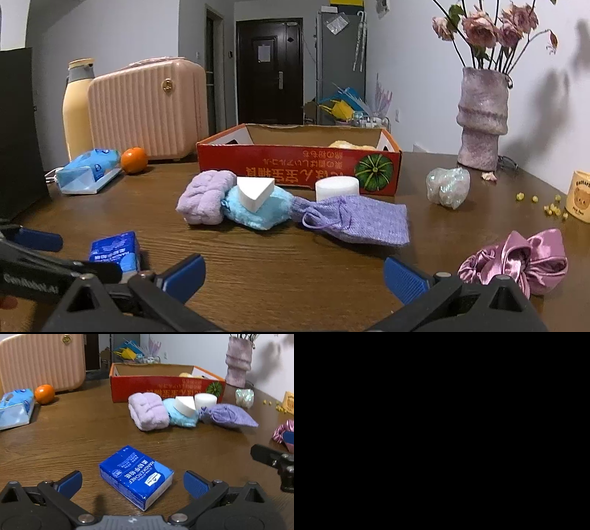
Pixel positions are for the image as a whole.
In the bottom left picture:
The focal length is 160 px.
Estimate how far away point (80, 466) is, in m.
0.215
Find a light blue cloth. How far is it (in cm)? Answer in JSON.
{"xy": [180, 418], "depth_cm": 28.5}
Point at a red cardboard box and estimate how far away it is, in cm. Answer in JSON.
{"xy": [166, 387], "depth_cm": 38.7}
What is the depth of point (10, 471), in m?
0.193
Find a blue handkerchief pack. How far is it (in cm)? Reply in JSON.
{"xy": [136, 477], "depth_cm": 16.8}
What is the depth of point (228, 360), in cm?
59.1
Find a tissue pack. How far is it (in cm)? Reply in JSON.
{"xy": [13, 409], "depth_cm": 28.2}
